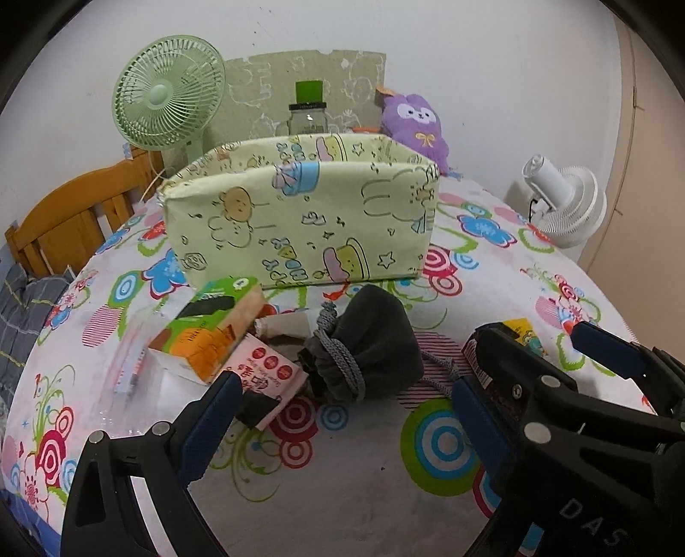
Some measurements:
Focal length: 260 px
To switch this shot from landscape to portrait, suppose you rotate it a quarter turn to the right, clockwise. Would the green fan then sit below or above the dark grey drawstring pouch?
Above
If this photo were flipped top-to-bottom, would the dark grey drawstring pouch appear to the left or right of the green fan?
Right
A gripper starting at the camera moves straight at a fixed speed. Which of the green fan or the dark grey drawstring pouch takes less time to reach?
The dark grey drawstring pouch
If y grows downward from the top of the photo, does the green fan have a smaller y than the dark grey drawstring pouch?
Yes
